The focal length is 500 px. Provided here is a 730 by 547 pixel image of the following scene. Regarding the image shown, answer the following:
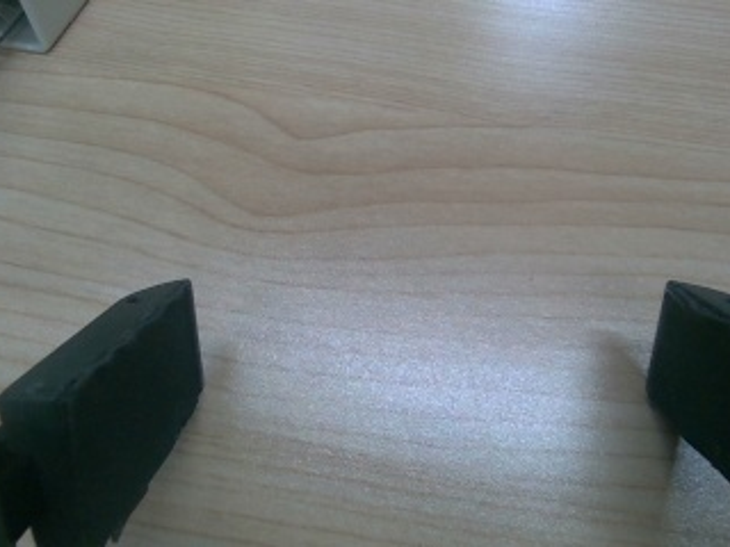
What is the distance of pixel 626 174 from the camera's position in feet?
0.41

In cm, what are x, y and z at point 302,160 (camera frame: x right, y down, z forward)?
(-1.6, -2.9, 12.9)

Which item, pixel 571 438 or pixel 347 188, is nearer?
pixel 571 438

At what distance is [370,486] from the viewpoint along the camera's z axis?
0.10 metres

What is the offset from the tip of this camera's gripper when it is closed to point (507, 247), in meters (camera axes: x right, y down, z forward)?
(0.022, -0.013, 0.005)

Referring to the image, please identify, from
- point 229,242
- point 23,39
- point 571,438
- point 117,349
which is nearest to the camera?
point 117,349

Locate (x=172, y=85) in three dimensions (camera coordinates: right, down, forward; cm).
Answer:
(-5.5, -5.4, 14.2)

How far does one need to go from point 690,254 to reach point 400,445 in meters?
0.08

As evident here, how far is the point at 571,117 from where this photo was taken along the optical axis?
13.4 centimetres

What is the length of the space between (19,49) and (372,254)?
12.5 cm

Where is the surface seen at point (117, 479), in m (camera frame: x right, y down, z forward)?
(-0.032, 0.027, 0.066)

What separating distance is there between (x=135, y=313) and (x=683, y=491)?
104 millimetres

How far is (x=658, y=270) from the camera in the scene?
0.371ft

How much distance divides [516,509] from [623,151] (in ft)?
0.31

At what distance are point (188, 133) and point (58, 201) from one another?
36mm

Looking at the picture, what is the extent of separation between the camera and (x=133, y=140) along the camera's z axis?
13.3 cm

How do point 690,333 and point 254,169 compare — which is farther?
point 254,169

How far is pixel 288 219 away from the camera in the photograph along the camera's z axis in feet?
0.40

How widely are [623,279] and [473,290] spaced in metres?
0.04

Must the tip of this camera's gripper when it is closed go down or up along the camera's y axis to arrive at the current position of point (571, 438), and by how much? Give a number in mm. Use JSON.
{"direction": "down", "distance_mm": 27}

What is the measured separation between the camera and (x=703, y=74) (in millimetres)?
140

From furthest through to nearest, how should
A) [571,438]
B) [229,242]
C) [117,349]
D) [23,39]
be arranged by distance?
1. [23,39]
2. [229,242]
3. [571,438]
4. [117,349]

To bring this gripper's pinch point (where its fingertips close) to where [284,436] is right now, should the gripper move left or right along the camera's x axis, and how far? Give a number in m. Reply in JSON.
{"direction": "left", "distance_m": 0.028}

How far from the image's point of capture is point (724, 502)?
0.302 ft

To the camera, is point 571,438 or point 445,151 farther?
point 445,151

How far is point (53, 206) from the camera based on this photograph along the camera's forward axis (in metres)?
0.12

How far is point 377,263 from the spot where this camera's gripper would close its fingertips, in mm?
13
